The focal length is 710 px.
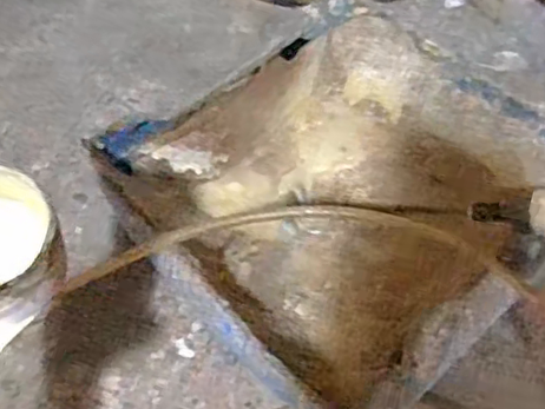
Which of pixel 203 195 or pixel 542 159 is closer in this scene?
pixel 542 159

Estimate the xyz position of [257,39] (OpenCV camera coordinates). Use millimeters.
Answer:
(-20, -221, 951)

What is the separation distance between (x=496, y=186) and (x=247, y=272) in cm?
28.3

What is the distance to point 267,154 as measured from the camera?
825 mm

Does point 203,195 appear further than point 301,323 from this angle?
Yes

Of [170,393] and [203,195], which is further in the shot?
[203,195]

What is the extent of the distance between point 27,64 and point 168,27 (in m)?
0.193

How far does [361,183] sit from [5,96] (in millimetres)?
473

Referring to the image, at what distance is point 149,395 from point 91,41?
19.48 inches

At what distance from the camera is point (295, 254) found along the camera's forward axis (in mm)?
767

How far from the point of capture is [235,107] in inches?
30.67

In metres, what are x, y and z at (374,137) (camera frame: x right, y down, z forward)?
(0.120, -0.079, 0.836)

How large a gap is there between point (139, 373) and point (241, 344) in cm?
16.7

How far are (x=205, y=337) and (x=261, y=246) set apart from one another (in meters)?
0.113

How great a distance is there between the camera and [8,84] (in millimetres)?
927

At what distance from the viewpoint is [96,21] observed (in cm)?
97.8

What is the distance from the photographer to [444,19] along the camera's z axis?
3.105 ft

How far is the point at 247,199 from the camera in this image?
806mm

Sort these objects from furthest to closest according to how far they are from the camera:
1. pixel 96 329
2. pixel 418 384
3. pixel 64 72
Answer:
pixel 64 72
pixel 96 329
pixel 418 384

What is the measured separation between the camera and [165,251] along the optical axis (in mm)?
626

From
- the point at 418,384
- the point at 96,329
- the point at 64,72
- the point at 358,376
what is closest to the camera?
the point at 418,384

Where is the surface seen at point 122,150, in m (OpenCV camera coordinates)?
(-0.160, -0.058, 0.756)

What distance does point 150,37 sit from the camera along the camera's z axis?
0.959m
